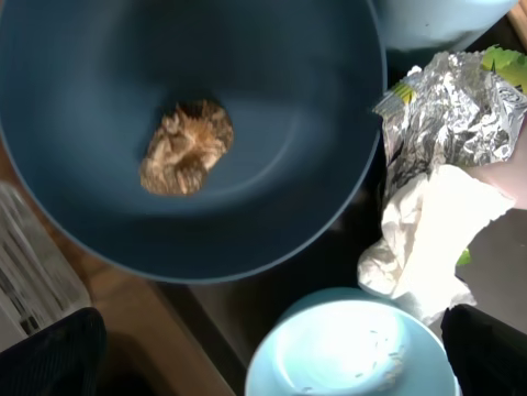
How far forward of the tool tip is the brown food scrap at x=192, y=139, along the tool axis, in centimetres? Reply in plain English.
The brown food scrap at x=192, y=139: 13.0 centimeters.
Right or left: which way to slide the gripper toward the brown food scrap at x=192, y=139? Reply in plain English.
Easy: left.
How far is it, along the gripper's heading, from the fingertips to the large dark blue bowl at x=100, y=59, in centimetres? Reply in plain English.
About 15.6 centimeters.
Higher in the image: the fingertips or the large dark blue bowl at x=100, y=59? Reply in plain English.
In the image, the large dark blue bowl at x=100, y=59 appears higher than the fingertips.
